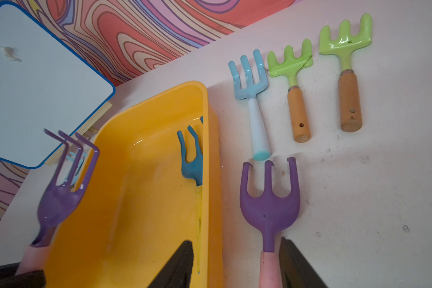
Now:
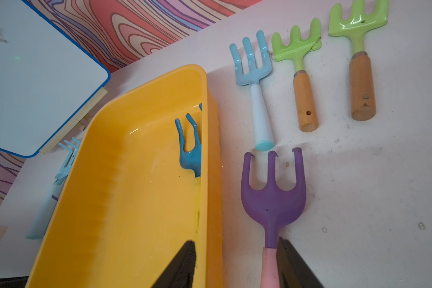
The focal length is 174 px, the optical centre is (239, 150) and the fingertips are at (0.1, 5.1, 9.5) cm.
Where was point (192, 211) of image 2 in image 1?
[193, 218]
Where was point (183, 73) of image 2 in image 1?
[185, 89]
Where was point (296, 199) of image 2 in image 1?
[291, 205]
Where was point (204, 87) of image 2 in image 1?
[205, 102]
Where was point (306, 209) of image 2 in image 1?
[301, 215]
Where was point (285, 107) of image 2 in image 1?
[281, 119]
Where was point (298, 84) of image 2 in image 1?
[291, 98]
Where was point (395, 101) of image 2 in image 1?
[380, 114]
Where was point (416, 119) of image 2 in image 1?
[399, 130]
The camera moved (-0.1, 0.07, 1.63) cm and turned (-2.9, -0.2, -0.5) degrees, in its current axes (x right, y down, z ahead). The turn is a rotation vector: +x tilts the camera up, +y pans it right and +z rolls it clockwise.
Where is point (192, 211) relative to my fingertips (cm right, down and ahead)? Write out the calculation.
In image 1: (193, 218)
Lens distortion: small
Without the rotation = (193, 218) rotated by (2.9, 0.2, 0.5) degrees = (194, 208)
Parallax in y = 208 - 211 = -3 px, too small to triangulate
Depth ≈ 24.0 cm
Right of the camera ≈ -6.6 cm
Down from the camera ≈ 7.8 cm
Offset = (right, down, depth) - fingertips = (-6.6, 7.8, 24.0) - (0.1, 5.1, 9.5) = (-6.7, 2.7, 14.5) cm
Would closing now pinch that exact spot? no
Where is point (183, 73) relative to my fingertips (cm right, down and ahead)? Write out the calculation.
In image 1: (185, 89)
Lens distortion: small
Without the rotation = (185, 89) rotated by (2.9, 0.2, 0.5) degrees = (185, 79)
Parallax in y = 79 - 73 = 6 px, too small to triangulate
Depth ≈ 26.7 cm
Right of the camera ≈ -8.7 cm
Down from the camera ≈ -11.1 cm
Offset = (right, down, depth) - fingertips = (-8.7, -11.1, 26.7) - (0.1, 5.1, 9.5) = (-8.8, -16.2, 17.2) cm
Would closing now pinch that exact spot? no
